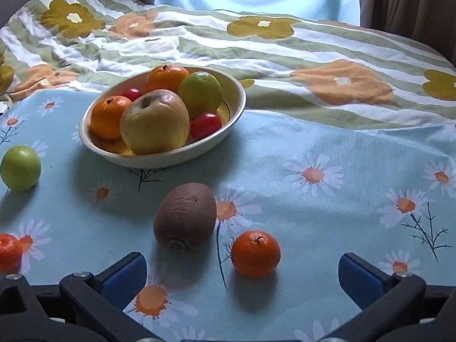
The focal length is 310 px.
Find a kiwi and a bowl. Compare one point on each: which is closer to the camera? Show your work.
Kiwi: pixel (184, 223), depth ≈ 23.2 cm
Bowl: pixel (235, 97), depth ≈ 36.3 cm
Depths: 23.2 < 36.3
Closer to the camera: kiwi
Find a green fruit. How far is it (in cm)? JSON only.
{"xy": [21, 163], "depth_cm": 28.2}
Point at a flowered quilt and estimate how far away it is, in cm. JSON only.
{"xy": [328, 72], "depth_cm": 82.7}
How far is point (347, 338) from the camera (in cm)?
6.0
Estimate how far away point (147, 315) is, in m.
0.21
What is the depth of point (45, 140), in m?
0.37
